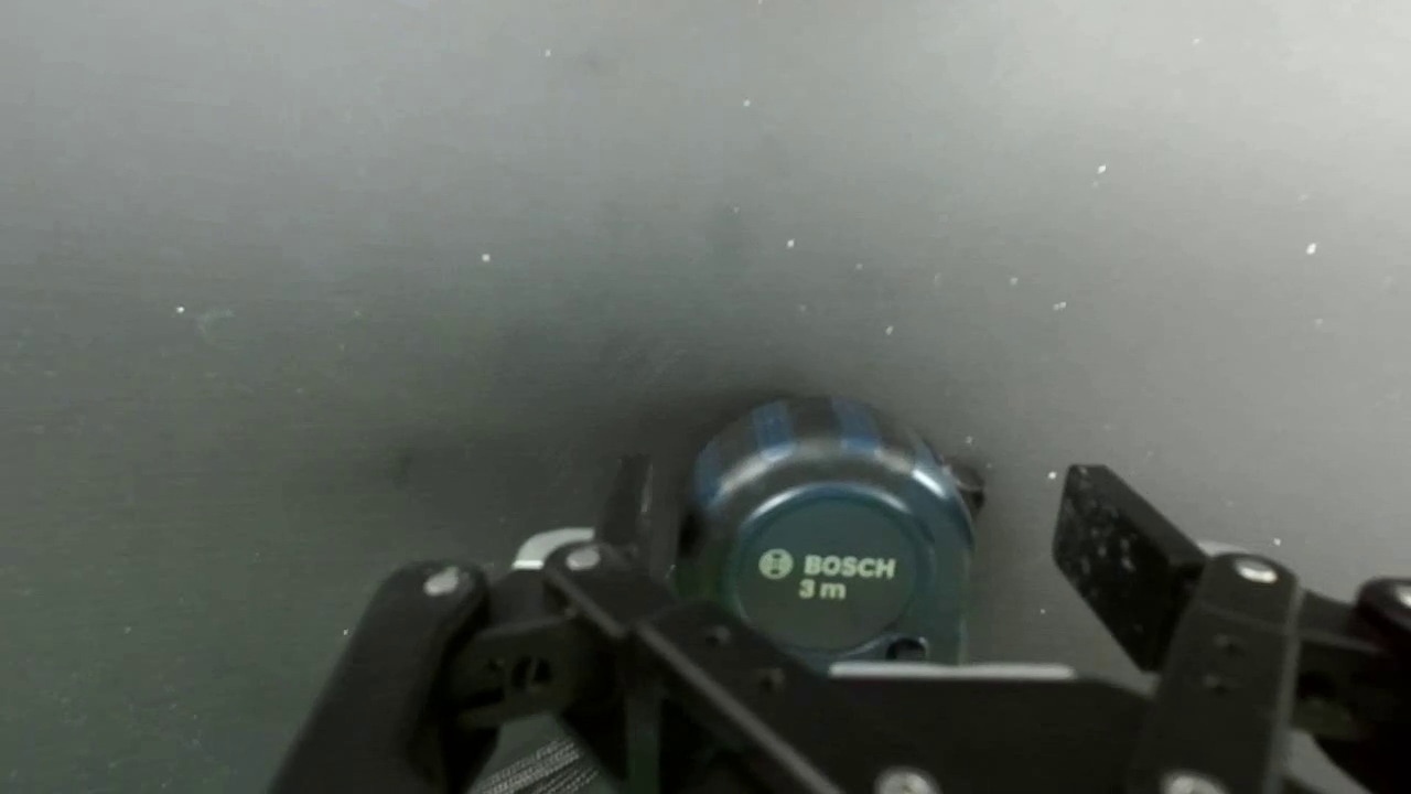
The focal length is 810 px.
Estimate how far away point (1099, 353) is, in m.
0.181
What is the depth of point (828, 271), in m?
0.176
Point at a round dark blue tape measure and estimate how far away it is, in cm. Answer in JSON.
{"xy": [832, 542], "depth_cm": 15.5}
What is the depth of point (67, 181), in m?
0.169
